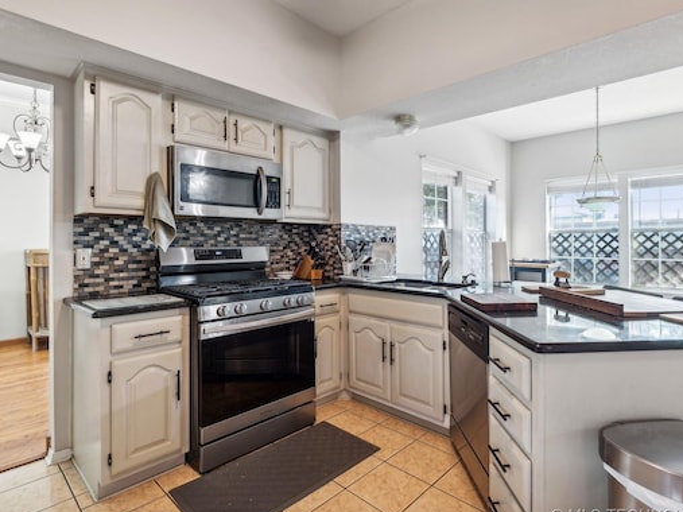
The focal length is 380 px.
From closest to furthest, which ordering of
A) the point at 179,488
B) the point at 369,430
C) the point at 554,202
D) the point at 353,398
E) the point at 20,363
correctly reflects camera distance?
the point at 179,488 → the point at 369,430 → the point at 353,398 → the point at 20,363 → the point at 554,202

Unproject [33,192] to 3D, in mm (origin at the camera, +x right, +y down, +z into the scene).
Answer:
(-3624, -765, 4753)

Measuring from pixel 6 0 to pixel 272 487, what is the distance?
7.94ft

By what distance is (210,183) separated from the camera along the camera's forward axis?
8.16 feet

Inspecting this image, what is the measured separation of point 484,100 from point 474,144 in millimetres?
2477

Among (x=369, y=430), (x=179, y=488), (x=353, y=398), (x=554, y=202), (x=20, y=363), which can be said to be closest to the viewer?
(x=179, y=488)

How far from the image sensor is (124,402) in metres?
1.94

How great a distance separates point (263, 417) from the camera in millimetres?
2331

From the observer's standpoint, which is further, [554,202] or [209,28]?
[554,202]

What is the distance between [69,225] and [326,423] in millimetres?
1950

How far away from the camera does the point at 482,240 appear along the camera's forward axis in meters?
5.11

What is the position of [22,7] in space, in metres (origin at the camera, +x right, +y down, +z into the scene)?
(-1.32, -1.03, 1.65)

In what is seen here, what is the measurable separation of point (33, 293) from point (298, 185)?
11.2 feet

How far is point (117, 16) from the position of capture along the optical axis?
1.87 meters

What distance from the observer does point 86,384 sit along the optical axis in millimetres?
2024

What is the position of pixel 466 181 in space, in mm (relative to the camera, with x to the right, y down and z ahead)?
(1585, -943, 4676)

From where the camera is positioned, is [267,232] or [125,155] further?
[267,232]

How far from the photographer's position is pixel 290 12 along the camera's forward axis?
8.39 feet

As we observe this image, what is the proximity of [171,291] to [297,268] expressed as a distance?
46.3 inches

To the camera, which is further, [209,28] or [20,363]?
[20,363]

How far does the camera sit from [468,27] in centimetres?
210

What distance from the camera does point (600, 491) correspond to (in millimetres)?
1194

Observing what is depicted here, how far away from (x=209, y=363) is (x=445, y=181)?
133 inches
